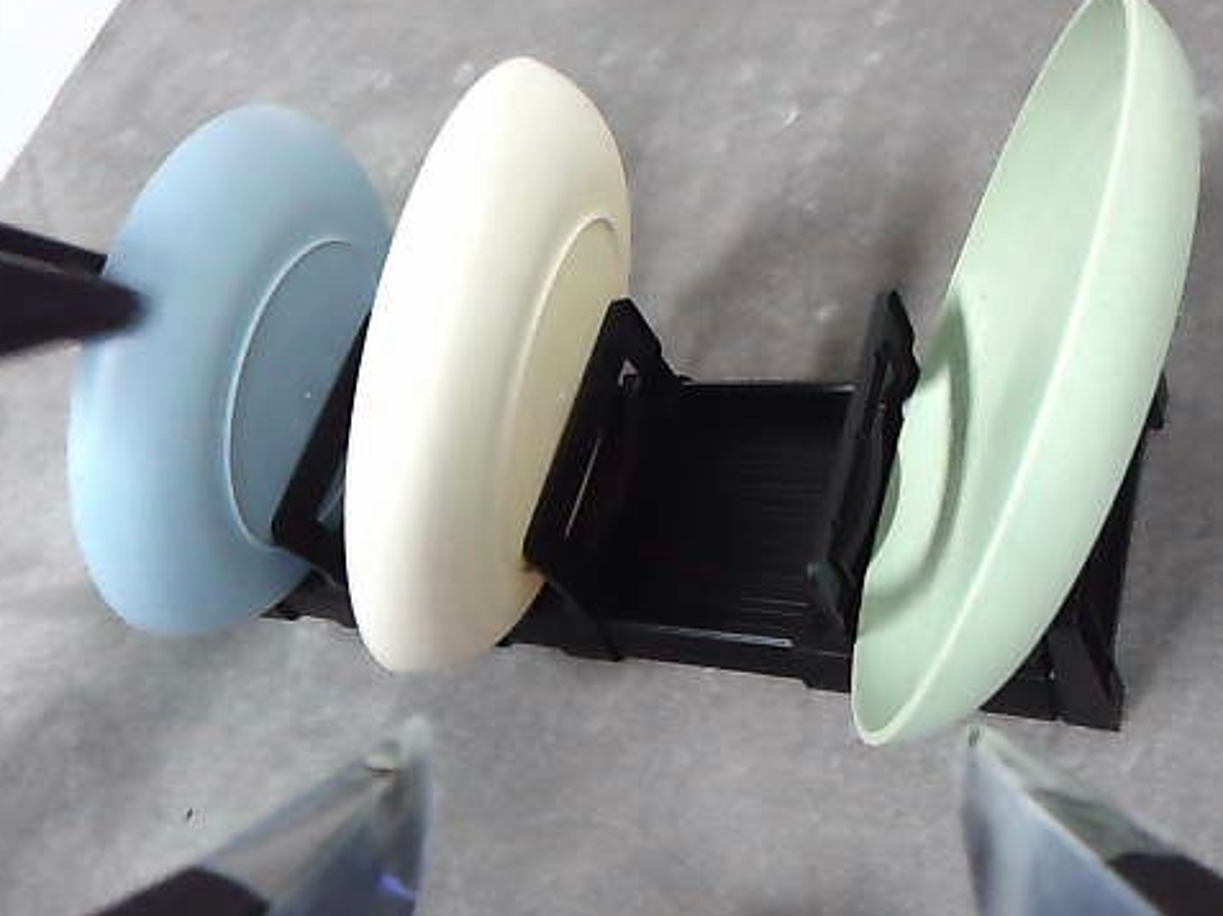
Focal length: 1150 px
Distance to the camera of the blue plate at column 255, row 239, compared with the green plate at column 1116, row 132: farther.
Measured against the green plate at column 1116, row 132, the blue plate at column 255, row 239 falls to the left in the image.
